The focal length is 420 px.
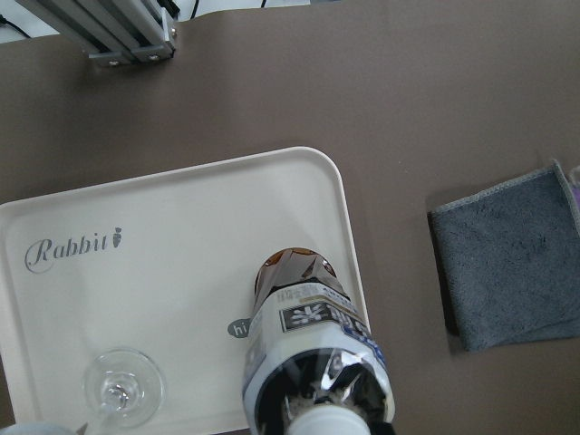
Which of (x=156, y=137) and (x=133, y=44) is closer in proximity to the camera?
(x=133, y=44)

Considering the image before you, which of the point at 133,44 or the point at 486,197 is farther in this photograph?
the point at 486,197

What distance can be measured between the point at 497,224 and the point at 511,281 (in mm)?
48

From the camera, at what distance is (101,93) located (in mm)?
350

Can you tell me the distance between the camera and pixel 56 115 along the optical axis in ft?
1.153

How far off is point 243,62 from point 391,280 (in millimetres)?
220

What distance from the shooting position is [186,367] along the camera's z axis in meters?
0.354

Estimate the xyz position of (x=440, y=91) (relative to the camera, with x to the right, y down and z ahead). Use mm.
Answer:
(124, -104, 348)

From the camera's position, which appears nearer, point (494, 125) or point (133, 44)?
point (133, 44)

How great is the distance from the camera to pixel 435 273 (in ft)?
1.153

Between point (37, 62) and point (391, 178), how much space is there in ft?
1.023

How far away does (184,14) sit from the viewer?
362 millimetres

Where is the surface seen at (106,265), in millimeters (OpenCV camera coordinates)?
(-155, 41, 352)

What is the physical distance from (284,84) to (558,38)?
0.231 m

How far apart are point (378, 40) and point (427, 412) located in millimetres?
315

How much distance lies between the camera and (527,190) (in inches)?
13.49

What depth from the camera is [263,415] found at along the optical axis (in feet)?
0.531

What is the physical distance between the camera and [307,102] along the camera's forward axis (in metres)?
0.349

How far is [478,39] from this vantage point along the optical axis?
13.65 inches

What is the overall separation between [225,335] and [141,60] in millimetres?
238

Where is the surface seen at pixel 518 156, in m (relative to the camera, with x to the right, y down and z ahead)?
(0.190, -0.050, 0.349)
